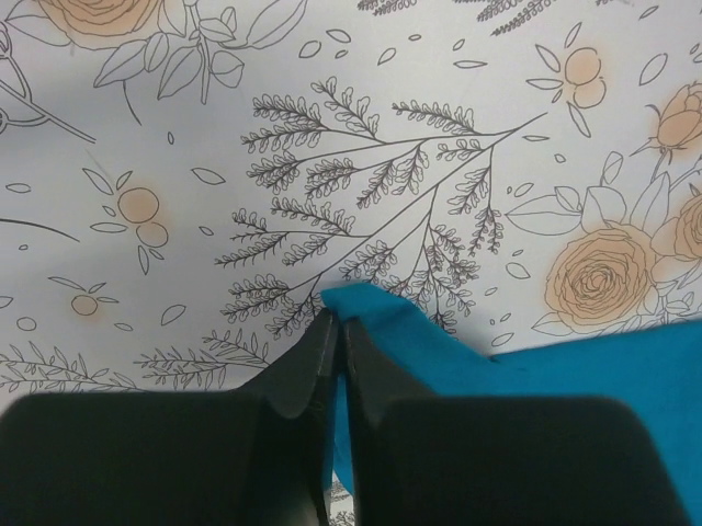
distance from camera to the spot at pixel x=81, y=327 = 0.149 metres
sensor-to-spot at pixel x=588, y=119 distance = 0.129 metres
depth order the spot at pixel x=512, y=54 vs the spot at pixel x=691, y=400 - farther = the spot at pixel x=691, y=400
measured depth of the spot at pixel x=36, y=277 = 0.141 metres
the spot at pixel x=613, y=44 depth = 0.121 metres
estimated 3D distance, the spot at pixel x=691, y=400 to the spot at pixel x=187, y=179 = 0.210 metres
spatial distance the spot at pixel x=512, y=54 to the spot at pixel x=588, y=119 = 0.032 metres
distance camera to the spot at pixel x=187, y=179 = 0.131 metres
